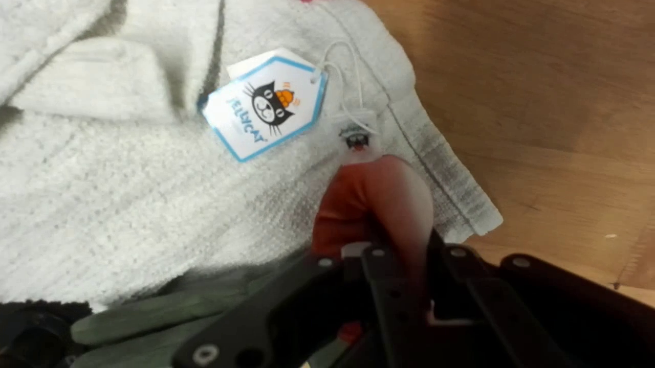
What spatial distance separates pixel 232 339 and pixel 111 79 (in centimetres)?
10.6

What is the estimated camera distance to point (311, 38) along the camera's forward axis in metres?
0.159

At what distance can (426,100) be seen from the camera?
19.9 cm

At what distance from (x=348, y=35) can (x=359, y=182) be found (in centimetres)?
6.4

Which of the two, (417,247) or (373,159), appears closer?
(417,247)

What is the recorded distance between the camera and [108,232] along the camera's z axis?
0.163 m

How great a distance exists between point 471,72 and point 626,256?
15.1cm

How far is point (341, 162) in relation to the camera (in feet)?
0.598

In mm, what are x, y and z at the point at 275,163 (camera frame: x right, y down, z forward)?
(-25, -11, 175)

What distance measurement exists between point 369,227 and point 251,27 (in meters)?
0.095

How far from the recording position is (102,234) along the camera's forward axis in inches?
6.39

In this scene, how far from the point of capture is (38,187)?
15.4 centimetres

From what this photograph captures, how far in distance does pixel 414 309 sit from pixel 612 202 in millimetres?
188

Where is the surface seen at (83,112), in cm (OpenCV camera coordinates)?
(-9.4, -2.8, 14.4)

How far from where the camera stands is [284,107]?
0.538 ft

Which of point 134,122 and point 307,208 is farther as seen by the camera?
point 307,208

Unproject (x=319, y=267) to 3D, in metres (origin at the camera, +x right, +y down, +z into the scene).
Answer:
(-0.003, 0.025, 0.117)

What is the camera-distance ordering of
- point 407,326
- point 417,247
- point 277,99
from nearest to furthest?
1. point 407,326
2. point 417,247
3. point 277,99

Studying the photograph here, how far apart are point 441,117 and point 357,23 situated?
71mm

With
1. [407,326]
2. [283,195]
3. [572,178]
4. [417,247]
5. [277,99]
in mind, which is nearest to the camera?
[407,326]

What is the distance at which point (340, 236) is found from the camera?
0.153 metres

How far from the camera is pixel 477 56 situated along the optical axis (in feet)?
0.624

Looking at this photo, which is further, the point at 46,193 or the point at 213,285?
the point at 213,285
